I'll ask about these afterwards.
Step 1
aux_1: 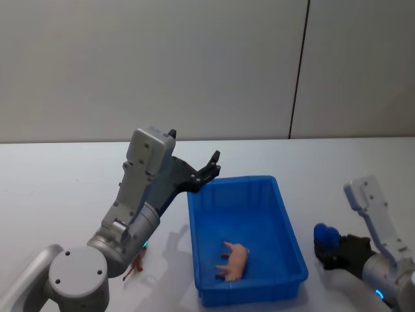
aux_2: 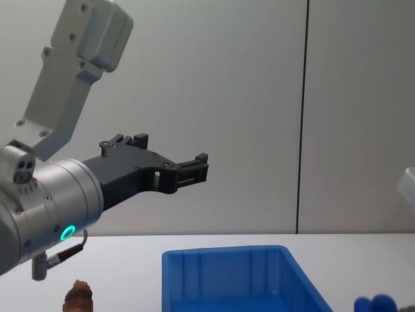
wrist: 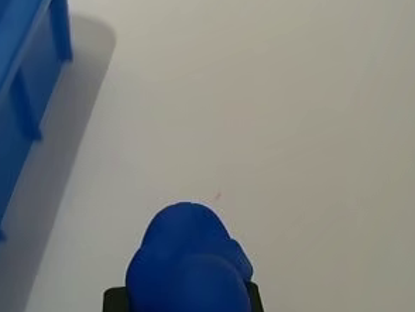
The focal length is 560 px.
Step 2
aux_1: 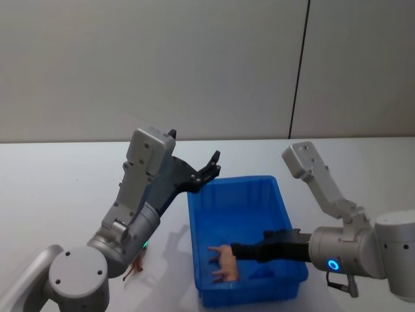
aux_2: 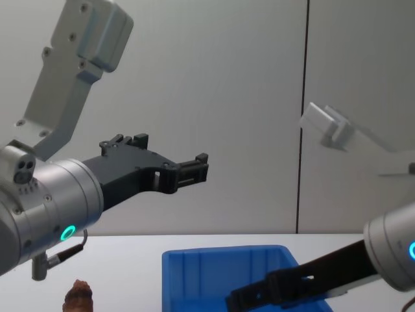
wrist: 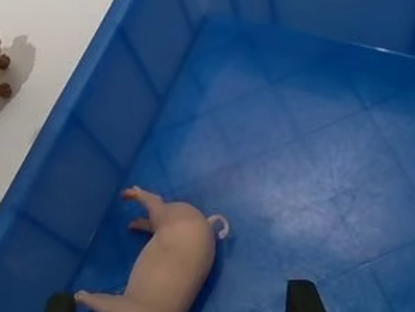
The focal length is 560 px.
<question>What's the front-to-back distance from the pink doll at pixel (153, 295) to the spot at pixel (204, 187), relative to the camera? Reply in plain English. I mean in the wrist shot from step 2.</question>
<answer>0.046 m more distance.</answer>
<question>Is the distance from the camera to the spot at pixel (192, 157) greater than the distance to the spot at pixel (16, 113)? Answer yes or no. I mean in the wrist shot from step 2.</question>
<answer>No</answer>
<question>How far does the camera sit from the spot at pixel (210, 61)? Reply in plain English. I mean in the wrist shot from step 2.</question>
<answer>It's roughly 0.314 m from the lens.</answer>
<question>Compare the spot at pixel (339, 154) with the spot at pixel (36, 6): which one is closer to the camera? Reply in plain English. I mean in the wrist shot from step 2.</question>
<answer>The nearer one is the spot at pixel (339, 154).</answer>
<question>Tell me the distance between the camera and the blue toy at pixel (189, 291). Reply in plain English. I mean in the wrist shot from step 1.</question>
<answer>Roughly 0.147 m.</answer>
